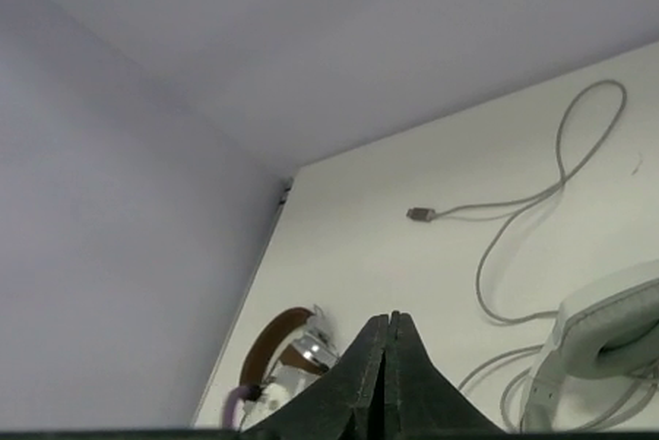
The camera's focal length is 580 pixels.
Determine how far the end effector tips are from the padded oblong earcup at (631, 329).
32.0 centimeters from the fingertips.
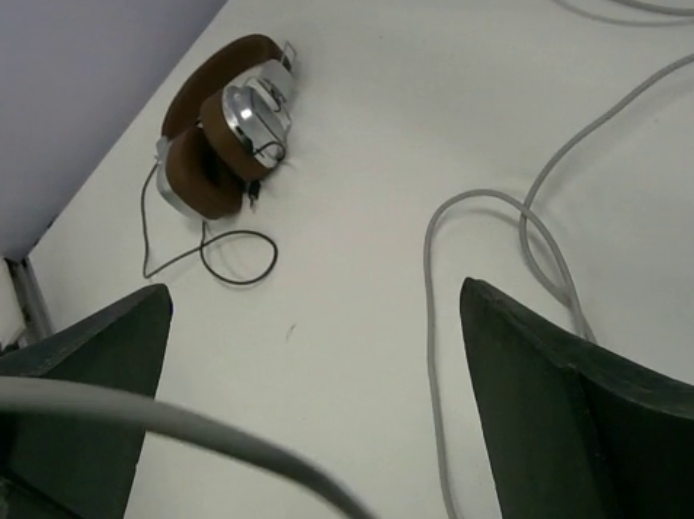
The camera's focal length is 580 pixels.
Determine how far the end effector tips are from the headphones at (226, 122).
32.9 centimeters from the fingertips.
